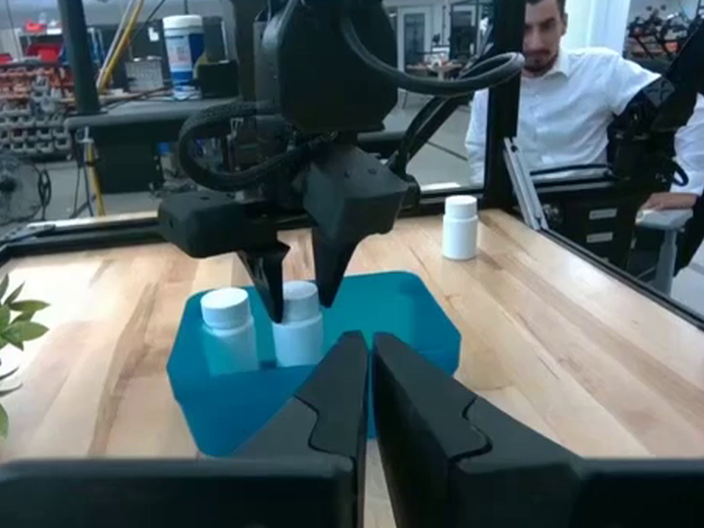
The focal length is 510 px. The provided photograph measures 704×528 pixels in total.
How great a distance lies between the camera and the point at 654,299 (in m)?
0.499

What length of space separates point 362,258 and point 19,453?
0.400 meters

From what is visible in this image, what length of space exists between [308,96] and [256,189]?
0.344 feet

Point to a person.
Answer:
(568, 88)

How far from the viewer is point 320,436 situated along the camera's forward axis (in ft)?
0.203

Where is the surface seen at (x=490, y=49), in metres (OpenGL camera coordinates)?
(0.190, 0.296, -0.707)

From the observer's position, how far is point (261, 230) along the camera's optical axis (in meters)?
0.327

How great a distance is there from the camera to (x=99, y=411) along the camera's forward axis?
37.3 cm

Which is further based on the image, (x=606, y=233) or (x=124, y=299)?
(x=606, y=233)

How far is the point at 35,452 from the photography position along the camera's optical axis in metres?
0.335

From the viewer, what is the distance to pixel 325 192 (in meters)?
0.298

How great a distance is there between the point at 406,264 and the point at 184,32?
3.580 ft

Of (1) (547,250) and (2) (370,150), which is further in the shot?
(2) (370,150)

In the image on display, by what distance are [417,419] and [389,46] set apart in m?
0.210

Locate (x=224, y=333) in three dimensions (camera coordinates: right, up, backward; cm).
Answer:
(-9.7, -5.2, -37.6)

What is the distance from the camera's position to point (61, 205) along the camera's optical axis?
10.983 feet

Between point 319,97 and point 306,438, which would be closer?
point 306,438

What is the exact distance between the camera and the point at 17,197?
3310mm
